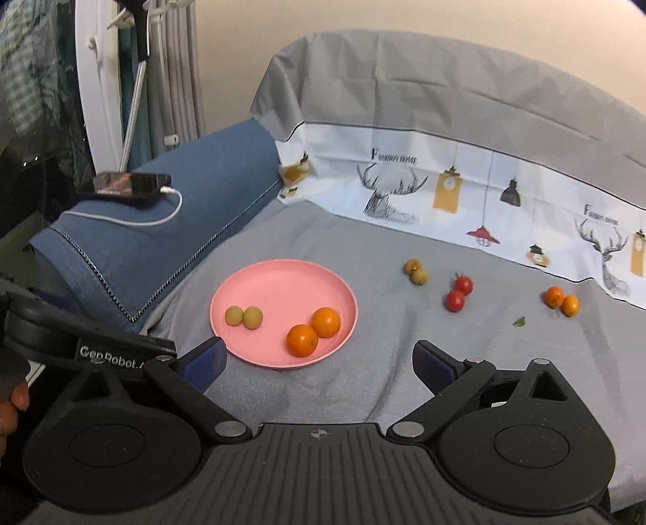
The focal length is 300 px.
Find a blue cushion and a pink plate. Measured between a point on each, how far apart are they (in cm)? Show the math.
Blue cushion: at (162, 229), depth ≈ 38.4 cm
Pink plate: at (278, 279), depth ≈ 46.9 cm
Gap in the image plane ≈ 17.3 cm
Depth gap = 46.9 − 38.4 = 8.5 cm
Straight-line distance = √(gap in the image plane² + depth gap²) = √(17.3² + 8.5²) = 19.3 cm
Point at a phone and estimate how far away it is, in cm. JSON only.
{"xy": [123, 185], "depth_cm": 37.5}
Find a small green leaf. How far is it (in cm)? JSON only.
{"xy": [519, 321], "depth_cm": 41.3}
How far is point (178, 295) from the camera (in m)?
0.413
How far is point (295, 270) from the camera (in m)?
0.478
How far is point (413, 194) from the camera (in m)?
0.696
